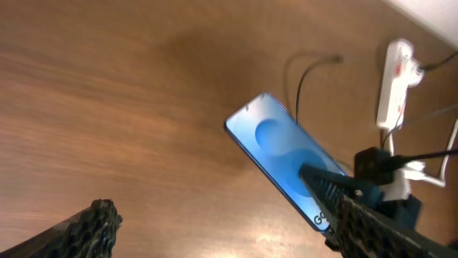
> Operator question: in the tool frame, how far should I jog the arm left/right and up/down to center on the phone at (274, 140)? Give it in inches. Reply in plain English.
To center the phone at (274, 140) on the tool axis, the gripper moves 2.0 in to the right and 2.2 in down.
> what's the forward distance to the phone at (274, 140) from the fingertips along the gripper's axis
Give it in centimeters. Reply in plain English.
Measured along the approach axis, the fingertips are short of the phone at (274, 140) by 16.2 cm.
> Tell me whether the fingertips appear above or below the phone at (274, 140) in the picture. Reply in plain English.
The fingertips appear below the phone at (274, 140) in the picture.
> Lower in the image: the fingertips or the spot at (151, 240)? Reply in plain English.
In the image, the spot at (151, 240) appears lower than the fingertips.
